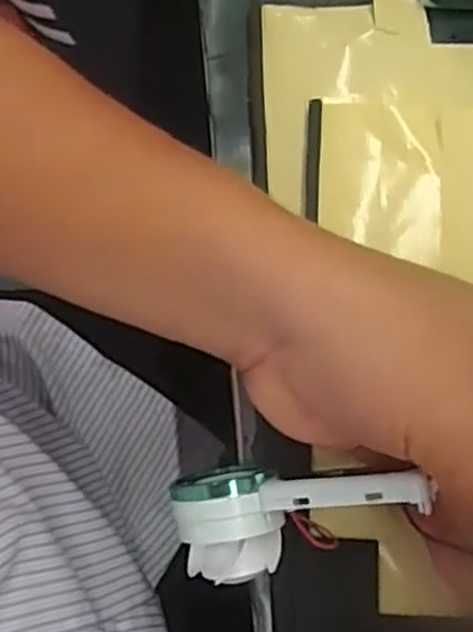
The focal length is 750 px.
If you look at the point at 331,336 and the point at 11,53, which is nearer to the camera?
the point at 331,336

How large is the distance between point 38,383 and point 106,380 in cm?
3.6

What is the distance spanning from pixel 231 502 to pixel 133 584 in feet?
0.346

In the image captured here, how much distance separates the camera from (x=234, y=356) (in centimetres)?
23.9

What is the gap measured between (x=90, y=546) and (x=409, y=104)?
229 millimetres

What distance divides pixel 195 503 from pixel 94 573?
0.075 meters

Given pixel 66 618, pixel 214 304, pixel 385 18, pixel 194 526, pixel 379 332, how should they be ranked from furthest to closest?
pixel 385 18, pixel 66 618, pixel 194 526, pixel 214 304, pixel 379 332

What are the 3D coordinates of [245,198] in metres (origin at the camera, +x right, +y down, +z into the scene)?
(0.003, -0.035, 0.224)

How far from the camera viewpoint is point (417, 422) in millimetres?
209

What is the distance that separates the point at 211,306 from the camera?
23.0 centimetres

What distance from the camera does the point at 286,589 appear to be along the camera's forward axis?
0.984 ft

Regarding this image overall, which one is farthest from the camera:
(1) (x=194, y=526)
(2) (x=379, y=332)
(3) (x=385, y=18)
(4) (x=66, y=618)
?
(3) (x=385, y=18)

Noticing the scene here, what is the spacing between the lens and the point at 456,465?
0.211 m

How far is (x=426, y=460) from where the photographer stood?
0.703 ft

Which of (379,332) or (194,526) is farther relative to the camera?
(194,526)

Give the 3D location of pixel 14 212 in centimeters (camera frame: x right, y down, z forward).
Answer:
(-6.8, -3.2, 23.4)

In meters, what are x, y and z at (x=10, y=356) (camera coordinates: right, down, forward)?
(-0.122, 0.021, 0.420)

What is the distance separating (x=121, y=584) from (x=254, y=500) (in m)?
0.103

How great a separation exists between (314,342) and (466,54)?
0.612 ft

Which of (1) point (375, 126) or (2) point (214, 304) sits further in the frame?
(1) point (375, 126)

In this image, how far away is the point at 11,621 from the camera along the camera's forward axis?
268mm

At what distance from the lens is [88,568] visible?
0.306 metres

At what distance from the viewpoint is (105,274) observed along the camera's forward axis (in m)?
0.236
